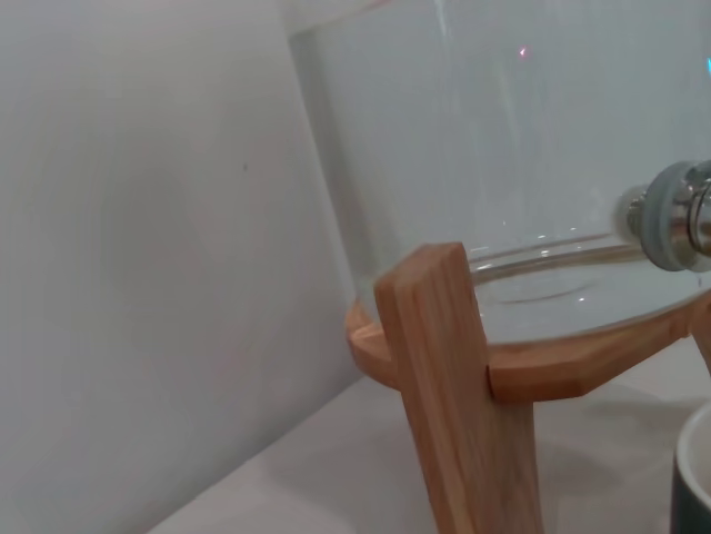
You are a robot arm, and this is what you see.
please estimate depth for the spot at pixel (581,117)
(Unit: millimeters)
205
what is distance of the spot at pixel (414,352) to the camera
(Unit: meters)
0.190
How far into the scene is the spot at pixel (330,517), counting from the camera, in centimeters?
33.1
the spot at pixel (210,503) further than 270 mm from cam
Yes
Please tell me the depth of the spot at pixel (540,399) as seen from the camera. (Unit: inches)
8.1
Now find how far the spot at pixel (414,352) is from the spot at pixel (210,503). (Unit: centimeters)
22.9
